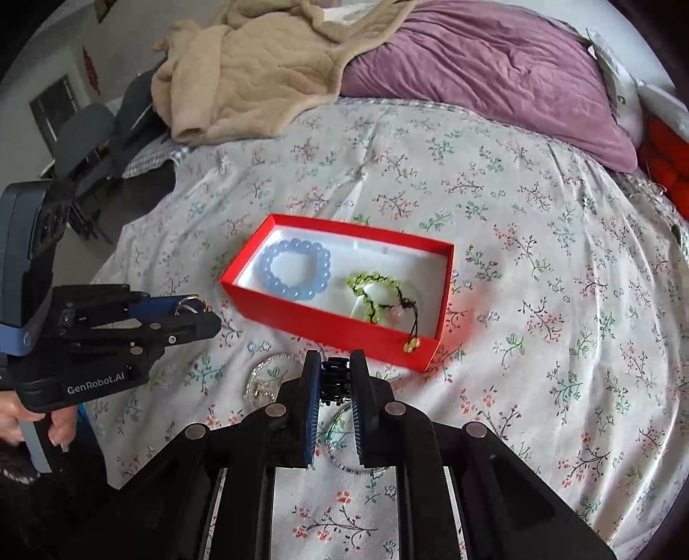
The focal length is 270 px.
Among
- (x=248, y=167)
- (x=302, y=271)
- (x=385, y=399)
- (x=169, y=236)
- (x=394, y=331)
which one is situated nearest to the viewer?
(x=385, y=399)

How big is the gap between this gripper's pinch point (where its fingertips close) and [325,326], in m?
0.068

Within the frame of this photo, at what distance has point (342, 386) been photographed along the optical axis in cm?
12.0

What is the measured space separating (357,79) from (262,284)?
2.007 ft

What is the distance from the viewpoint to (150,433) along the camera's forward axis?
18.2 cm

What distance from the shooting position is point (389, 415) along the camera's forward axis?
75 mm

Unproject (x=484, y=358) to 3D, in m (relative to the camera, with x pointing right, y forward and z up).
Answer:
(0.122, 0.189, -0.056)

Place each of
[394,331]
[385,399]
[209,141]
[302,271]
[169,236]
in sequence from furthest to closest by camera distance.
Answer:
[209,141] → [169,236] → [302,271] → [394,331] → [385,399]

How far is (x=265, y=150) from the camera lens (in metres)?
0.452

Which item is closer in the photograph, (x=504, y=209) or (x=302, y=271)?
(x=302, y=271)

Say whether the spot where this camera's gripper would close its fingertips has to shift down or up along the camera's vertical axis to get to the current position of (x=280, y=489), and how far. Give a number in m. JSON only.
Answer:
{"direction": "down", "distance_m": 0.111}

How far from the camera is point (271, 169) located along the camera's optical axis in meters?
0.420

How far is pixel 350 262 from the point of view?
0.232 m

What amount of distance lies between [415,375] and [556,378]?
13.5cm

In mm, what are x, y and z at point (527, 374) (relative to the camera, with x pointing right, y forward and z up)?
(161, 172, -71)

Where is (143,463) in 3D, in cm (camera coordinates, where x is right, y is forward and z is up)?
(-19.0, 16.4, -17.0)

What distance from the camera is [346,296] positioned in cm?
21.0

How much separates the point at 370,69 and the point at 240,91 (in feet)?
1.174

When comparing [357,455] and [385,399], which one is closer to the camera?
[385,399]

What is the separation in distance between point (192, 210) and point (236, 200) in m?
0.122

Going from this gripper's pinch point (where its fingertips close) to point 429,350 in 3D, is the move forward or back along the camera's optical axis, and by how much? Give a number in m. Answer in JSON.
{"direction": "forward", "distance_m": 0.037}

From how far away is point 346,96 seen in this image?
1.858 ft

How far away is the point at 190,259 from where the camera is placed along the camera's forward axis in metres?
0.321

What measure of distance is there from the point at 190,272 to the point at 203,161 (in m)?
0.420

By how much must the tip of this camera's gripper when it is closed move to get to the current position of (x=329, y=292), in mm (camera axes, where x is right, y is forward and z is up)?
(-7, 85, 35)

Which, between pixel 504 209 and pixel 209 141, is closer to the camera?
pixel 504 209

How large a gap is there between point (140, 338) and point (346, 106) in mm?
559
